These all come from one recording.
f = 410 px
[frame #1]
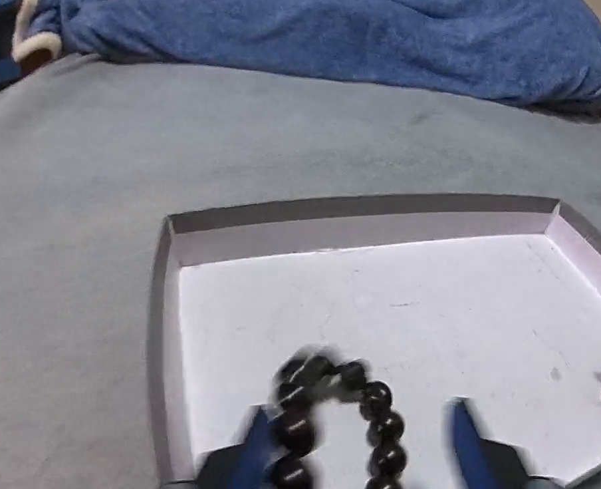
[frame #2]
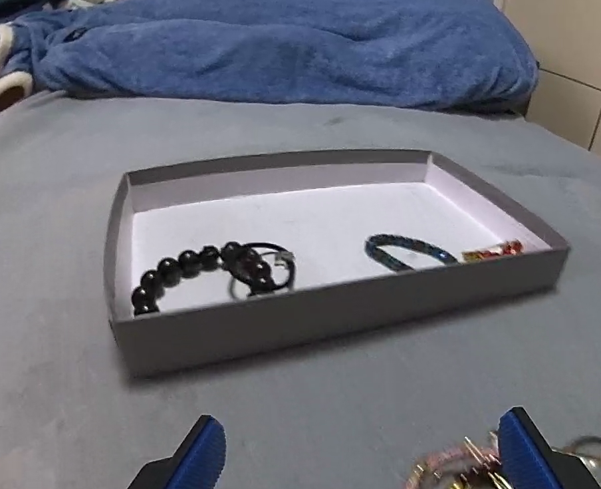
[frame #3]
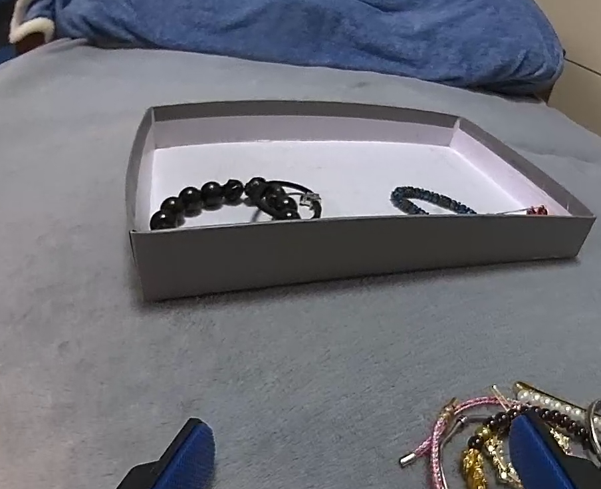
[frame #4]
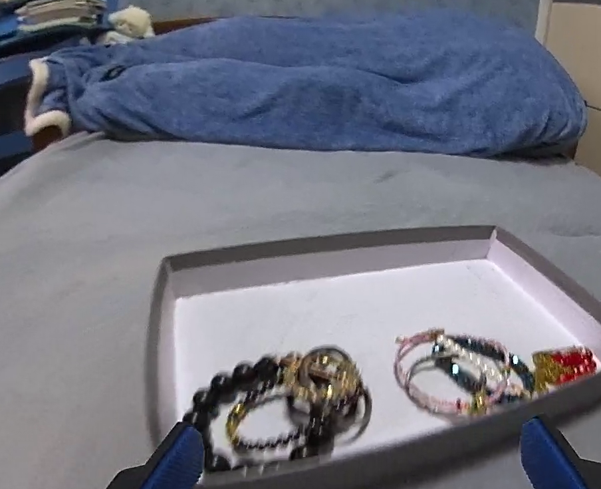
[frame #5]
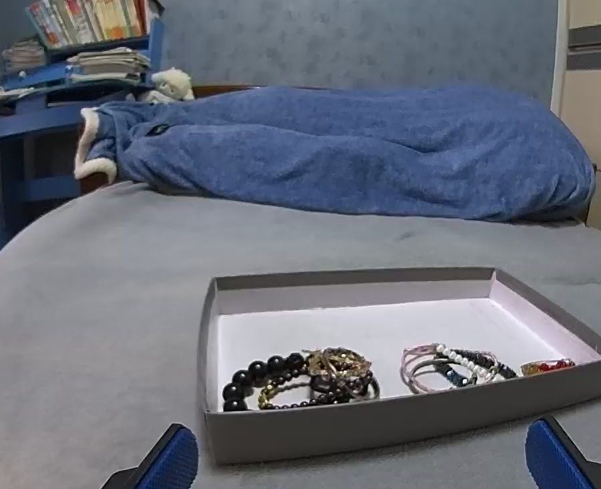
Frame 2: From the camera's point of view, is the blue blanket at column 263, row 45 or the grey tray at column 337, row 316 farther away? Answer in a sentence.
The blue blanket, it's more distant.
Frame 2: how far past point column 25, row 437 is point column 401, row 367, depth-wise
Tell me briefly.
by 52 mm
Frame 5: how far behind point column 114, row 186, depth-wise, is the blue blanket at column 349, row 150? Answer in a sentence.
I'd say 145 mm.
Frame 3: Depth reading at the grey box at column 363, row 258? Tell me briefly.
192 mm from the camera.
